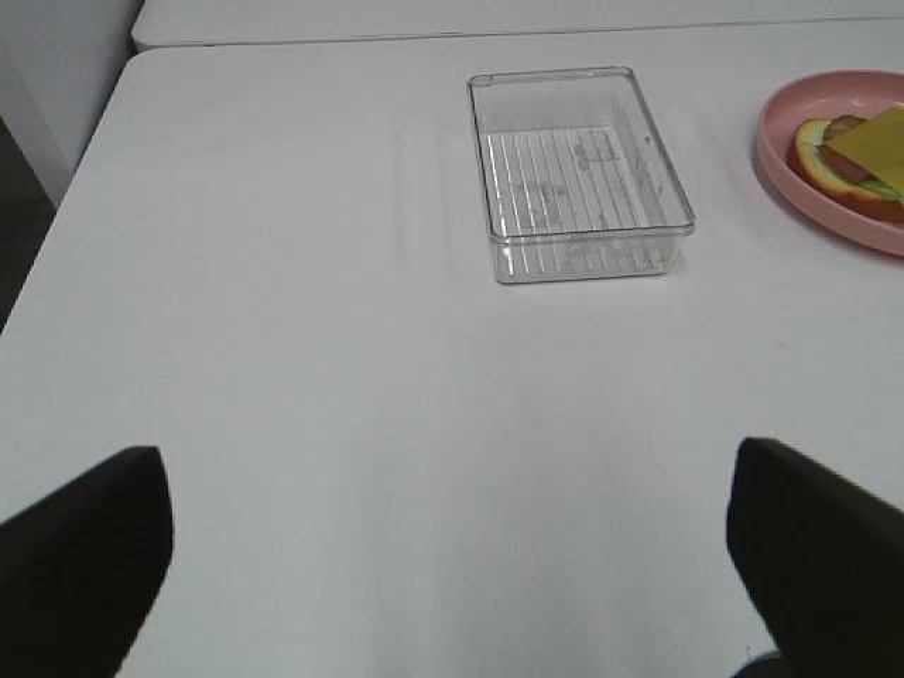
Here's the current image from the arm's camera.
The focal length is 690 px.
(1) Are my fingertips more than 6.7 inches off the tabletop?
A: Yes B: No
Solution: A
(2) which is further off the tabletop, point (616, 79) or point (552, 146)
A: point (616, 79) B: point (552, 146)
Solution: A
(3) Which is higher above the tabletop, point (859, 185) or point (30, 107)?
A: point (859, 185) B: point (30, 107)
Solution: B
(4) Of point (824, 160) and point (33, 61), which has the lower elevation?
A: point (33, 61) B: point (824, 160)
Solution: B
